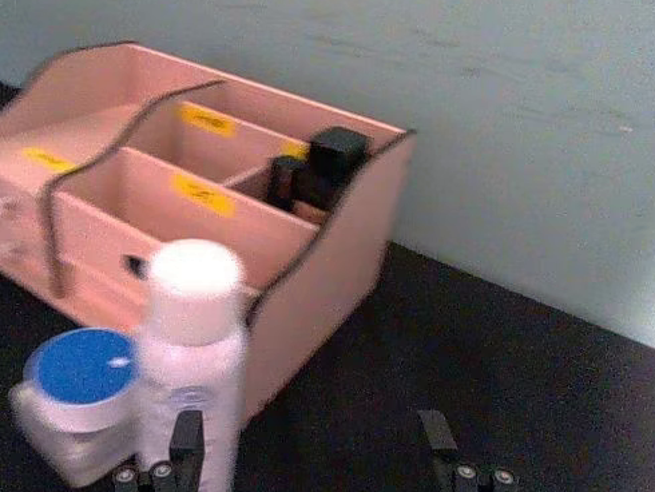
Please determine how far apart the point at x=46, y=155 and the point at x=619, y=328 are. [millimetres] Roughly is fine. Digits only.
482

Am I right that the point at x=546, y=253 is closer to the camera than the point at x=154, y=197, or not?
nope

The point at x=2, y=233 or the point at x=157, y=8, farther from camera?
point at x=157, y=8

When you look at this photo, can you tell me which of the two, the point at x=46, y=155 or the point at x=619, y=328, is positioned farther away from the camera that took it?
point at x=619, y=328

